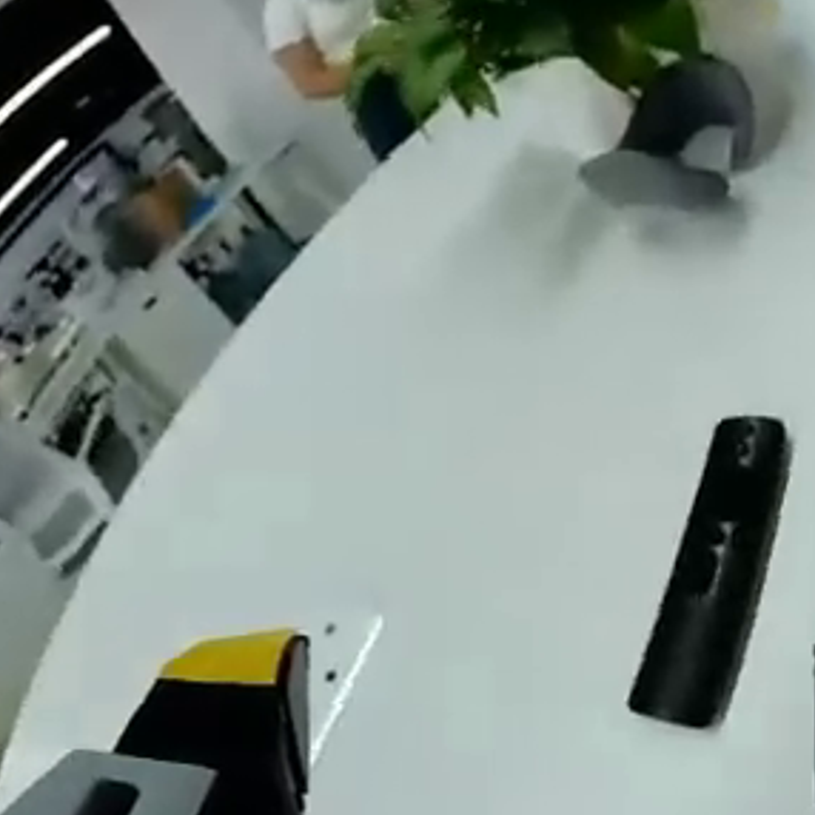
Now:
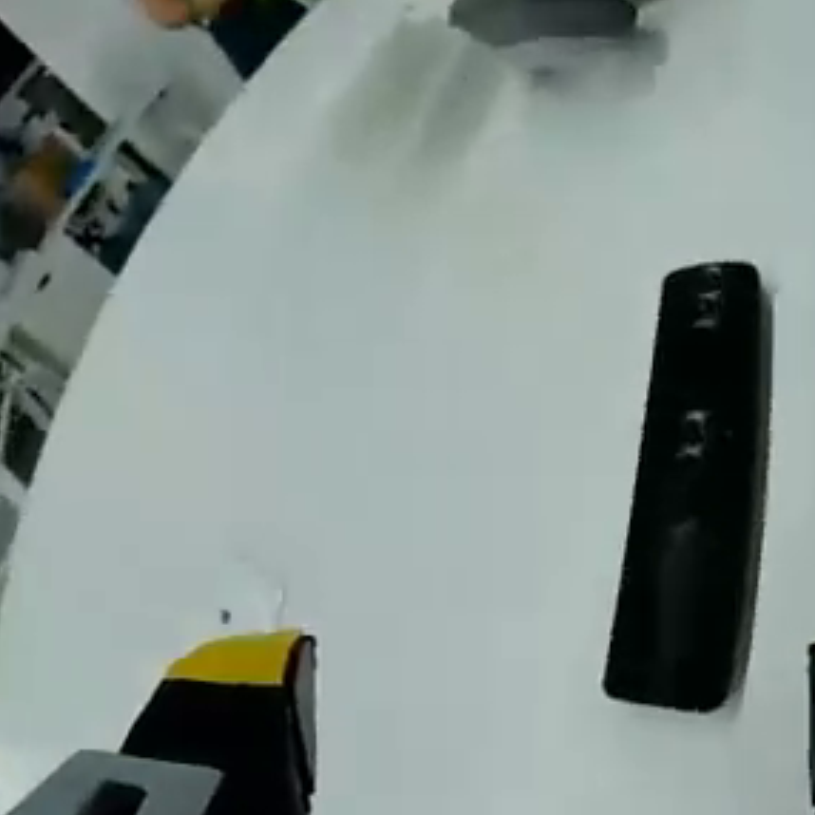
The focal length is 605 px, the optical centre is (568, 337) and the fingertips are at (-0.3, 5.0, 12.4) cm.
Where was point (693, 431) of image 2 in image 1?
[721, 536]
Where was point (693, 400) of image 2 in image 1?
[725, 514]
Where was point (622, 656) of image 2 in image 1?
[646, 683]
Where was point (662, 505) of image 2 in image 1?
[692, 579]
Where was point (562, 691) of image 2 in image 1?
[588, 709]
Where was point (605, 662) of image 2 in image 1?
[632, 684]
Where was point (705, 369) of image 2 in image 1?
[737, 493]
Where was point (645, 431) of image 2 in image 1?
[687, 530]
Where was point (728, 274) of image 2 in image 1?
[762, 427]
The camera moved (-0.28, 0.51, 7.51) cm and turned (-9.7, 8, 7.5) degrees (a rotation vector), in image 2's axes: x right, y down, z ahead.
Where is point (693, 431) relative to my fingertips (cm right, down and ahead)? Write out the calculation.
In image 1: (721, 536)
Lens distortion: too large to triangulate
Estimated depth ≈ 19.1 cm
Right of the camera ≈ 4.1 cm
Down from the camera ≈ 3.0 cm
From the fingertips = (right, down, depth) - fingertips = (4.1, 3.0, 19.1) - (-0.3, 5.0, 12.4) = (4.4, -2.0, 6.7) cm
Between the fingers? no
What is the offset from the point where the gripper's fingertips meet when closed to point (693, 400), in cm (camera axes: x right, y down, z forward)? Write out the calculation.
In image 1: (725, 514)
Lens distortion: too large to triangulate
Estimated depth ≈ 19.6 cm
Right of the camera ≈ 4.2 cm
Down from the camera ≈ 2.1 cm
From the fingertips = (right, down, depth) - fingertips = (4.2, 2.1, 19.6) - (-0.3, 5.0, 12.4) = (4.5, -2.9, 7.2) cm
Between the fingers? no
